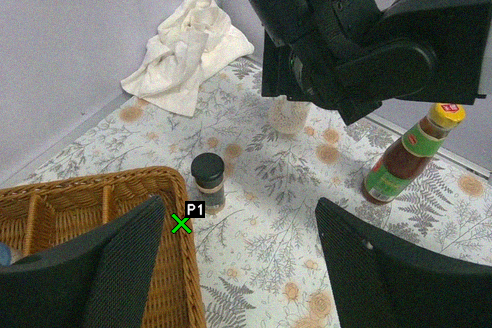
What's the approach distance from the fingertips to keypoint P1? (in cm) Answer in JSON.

{"value_cm": 9.9}

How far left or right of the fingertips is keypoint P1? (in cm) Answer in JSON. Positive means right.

{"right_cm": -7.6}

